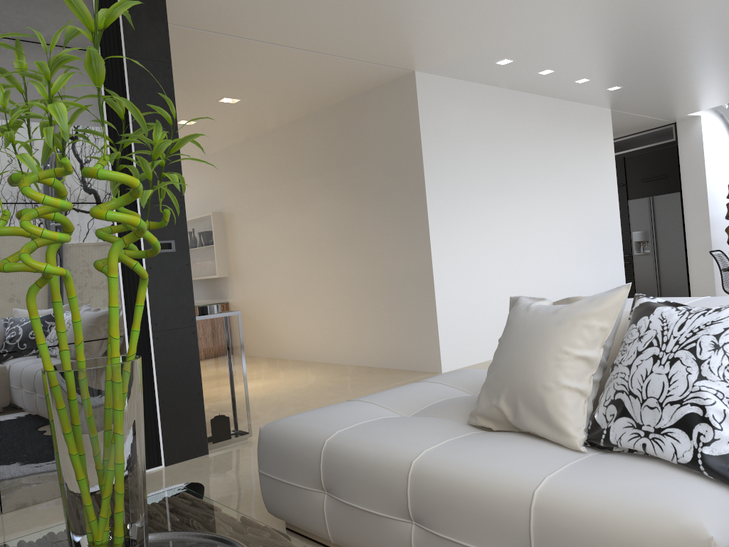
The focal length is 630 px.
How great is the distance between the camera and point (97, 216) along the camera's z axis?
125 cm

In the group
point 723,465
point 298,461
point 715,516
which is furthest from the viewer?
point 298,461

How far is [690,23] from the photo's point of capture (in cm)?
540

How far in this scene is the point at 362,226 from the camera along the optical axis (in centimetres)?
676

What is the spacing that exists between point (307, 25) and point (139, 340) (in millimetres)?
2577

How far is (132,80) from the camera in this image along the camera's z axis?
3781 millimetres

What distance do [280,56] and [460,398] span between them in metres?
3.64

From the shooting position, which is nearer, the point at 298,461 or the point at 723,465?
the point at 723,465

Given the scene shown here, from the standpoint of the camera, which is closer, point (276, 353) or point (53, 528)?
point (53, 528)

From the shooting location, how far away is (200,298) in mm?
9687

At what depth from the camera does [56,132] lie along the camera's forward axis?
348 centimetres

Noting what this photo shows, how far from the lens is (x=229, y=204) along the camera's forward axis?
881 centimetres

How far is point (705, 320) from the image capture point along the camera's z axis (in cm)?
176

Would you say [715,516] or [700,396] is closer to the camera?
[715,516]

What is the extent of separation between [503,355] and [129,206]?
2.52 metres

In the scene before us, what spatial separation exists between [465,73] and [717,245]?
19.0ft

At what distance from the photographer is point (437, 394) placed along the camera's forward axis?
2.90 m

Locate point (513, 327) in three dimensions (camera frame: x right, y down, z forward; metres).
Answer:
(0.54, 0.19, 2.27)

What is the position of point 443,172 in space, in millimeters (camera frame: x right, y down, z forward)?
(783, -1001, 6227)

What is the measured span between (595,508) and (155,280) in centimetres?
296

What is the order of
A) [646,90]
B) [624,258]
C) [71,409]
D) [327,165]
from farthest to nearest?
[624,258], [646,90], [327,165], [71,409]

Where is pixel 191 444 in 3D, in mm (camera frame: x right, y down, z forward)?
(-1071, 1058, 3916)

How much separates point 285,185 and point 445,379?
199 inches
